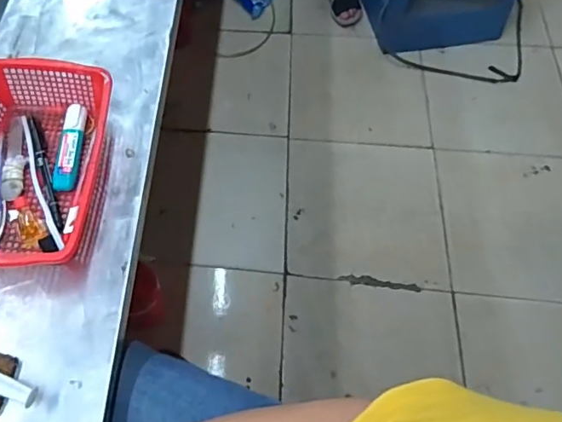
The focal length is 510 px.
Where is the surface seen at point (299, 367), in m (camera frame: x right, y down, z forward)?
(0.031, 0.353, 1.240)

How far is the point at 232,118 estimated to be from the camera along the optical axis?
1488 millimetres

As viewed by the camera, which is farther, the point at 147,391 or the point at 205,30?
the point at 205,30

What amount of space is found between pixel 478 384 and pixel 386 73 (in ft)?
2.901

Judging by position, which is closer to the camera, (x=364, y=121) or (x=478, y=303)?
(x=478, y=303)

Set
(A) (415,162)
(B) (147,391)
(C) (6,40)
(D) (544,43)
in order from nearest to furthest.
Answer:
(B) (147,391), (C) (6,40), (A) (415,162), (D) (544,43)

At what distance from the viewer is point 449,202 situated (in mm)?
1449

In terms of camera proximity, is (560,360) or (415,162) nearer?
(560,360)

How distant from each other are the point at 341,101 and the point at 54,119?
112.4 centimetres

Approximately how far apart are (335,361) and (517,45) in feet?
3.733

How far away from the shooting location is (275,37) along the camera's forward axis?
1.621 meters

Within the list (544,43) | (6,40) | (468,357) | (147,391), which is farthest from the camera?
(544,43)

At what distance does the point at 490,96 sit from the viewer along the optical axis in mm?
1617

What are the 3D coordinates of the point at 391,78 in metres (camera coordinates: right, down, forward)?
(0.331, -0.415, 1.621)

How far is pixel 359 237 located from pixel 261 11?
0.803 metres

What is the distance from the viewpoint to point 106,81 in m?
0.507

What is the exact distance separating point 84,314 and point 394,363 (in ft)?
3.092

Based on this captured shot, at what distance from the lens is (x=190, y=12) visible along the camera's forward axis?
62.24 inches

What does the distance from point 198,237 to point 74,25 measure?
0.796 meters

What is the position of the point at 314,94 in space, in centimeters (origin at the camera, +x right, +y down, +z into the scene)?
(9.4, -35.7, 154.7)

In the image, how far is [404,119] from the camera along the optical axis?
157.1 cm

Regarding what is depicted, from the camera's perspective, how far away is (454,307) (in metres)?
1.351

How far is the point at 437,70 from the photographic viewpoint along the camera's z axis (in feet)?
5.430
